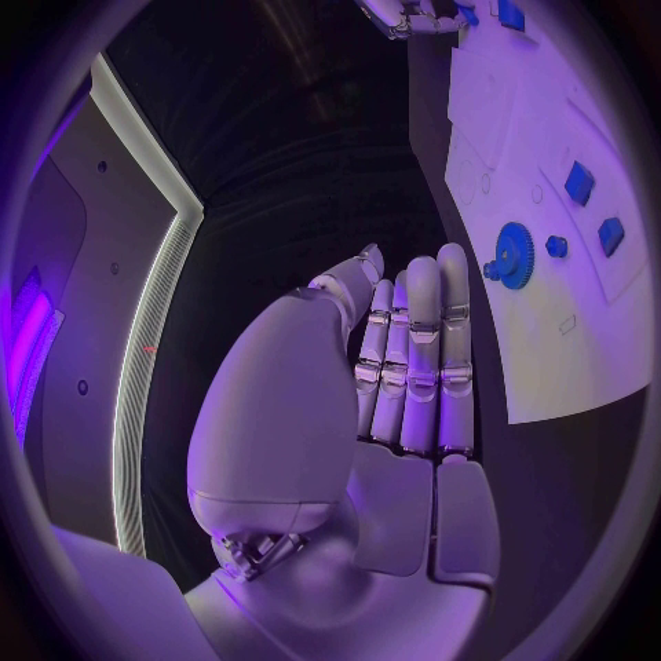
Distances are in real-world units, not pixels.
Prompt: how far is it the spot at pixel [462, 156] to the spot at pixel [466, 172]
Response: Roughly 2.7 cm.

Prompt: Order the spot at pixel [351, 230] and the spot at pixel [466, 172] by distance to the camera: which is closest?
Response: The spot at pixel [466, 172].

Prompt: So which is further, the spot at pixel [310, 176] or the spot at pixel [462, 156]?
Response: The spot at pixel [310, 176].

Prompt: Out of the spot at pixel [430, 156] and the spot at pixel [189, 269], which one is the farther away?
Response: The spot at pixel [189, 269].

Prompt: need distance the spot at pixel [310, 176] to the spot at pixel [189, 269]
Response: Roughly 108.9 cm.

